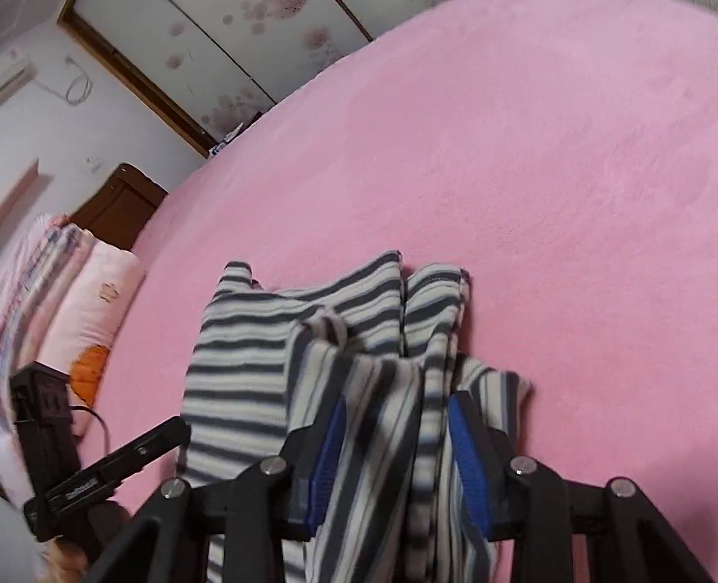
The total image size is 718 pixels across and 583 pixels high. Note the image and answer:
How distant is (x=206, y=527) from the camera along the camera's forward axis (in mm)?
64

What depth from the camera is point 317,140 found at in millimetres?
525

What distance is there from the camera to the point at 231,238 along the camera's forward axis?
519 mm

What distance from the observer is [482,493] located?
6.8 centimetres

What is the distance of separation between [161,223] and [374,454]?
1.641 m

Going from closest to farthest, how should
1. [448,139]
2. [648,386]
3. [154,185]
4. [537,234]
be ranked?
[648,386]
[537,234]
[448,139]
[154,185]

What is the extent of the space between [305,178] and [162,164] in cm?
192.3

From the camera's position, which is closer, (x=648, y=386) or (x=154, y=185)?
(x=648, y=386)

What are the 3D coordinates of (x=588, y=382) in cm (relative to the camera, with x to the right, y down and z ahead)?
(9.1, 3.6, 11.2)

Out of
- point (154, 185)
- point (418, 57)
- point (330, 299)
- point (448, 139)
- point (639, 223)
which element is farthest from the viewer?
point (154, 185)

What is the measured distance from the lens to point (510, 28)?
0.359 meters

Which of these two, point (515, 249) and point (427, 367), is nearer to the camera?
point (427, 367)

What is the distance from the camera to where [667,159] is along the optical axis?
125 millimetres

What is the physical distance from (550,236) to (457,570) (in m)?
0.165

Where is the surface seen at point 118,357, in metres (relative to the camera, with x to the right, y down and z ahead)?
(-0.627, 0.158, 0.718)

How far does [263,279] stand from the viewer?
350mm

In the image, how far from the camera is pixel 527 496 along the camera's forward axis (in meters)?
0.061

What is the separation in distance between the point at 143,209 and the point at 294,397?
1.861m

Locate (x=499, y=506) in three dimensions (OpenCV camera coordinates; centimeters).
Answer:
(3.1, 4.9, 6.2)

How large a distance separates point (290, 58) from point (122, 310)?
1.531 meters

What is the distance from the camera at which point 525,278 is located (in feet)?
0.516

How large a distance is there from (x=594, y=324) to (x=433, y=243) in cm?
11.5

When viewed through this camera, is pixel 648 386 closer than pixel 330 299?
Yes
